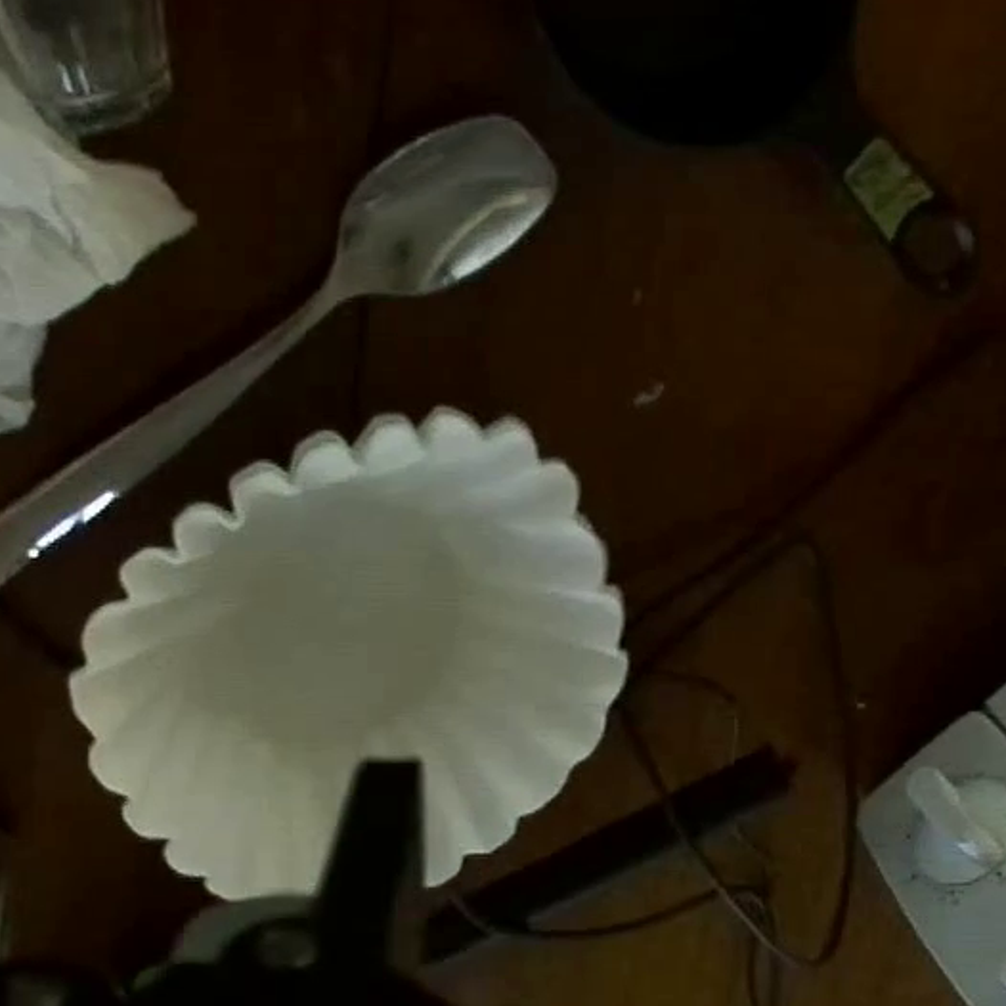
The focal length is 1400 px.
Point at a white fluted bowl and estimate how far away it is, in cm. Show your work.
Location: (371, 616)
Edges: (130, 823), (577, 515)
Size in the image = sqrt((577 - 130)**2 + (823 - 515)**2) = 543 px
Real size ~ 15.4 cm
Distance from the camera = focal length * real size / size in the image = 1400 * 15.4 / 543 = 39.7 cm
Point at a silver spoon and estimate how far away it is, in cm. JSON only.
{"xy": [448, 201], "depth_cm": 37.5}
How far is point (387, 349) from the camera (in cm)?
41.2
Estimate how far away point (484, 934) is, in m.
0.467
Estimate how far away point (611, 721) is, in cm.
49.9
